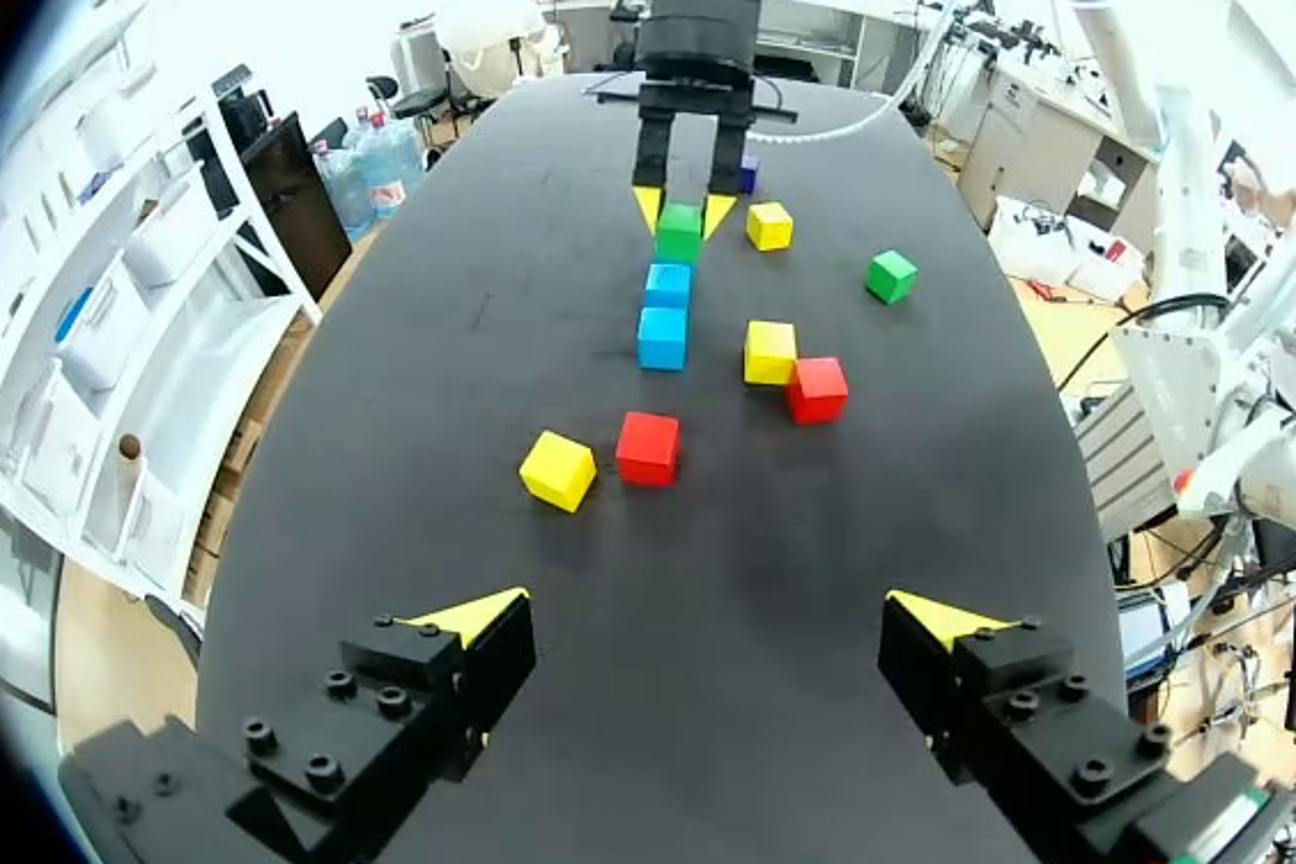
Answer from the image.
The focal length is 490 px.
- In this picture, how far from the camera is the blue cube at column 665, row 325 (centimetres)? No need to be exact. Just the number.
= 32
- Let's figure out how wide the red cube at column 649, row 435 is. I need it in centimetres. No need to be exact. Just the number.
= 3
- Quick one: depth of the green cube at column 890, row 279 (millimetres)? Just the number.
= 366
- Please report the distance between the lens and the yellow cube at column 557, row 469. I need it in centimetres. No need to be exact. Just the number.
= 26
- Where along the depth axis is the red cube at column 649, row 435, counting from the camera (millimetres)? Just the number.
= 270
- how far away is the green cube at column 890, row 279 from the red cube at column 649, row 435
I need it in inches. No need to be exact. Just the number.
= 10
